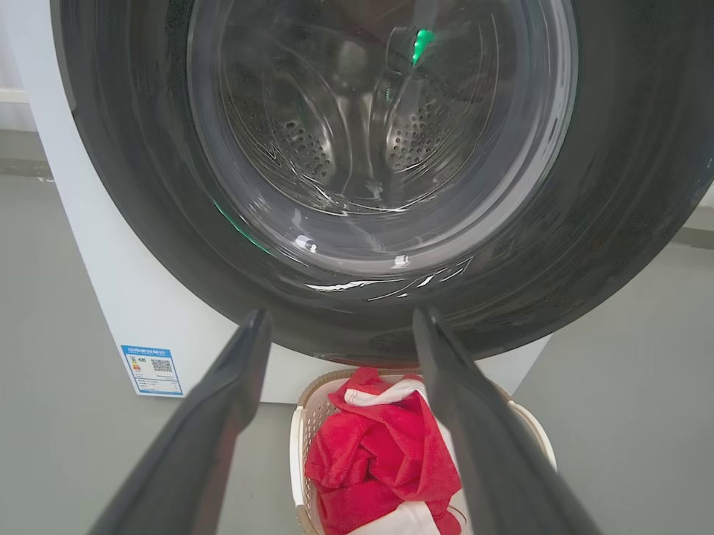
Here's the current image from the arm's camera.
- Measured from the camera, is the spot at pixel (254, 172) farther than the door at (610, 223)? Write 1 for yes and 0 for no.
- 1
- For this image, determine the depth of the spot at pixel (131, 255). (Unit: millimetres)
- 384 millimetres.
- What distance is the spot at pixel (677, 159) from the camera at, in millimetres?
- 248 millimetres.
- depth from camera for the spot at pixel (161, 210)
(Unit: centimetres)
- 32.0 centimetres.
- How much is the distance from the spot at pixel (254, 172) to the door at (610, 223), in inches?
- 12.6 inches.
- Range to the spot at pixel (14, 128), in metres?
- 0.975 metres.
